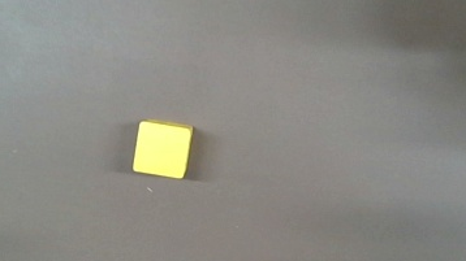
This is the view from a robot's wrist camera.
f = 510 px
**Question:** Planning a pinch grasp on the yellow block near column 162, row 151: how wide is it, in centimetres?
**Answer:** 5.1

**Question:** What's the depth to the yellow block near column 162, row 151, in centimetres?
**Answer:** 48.6

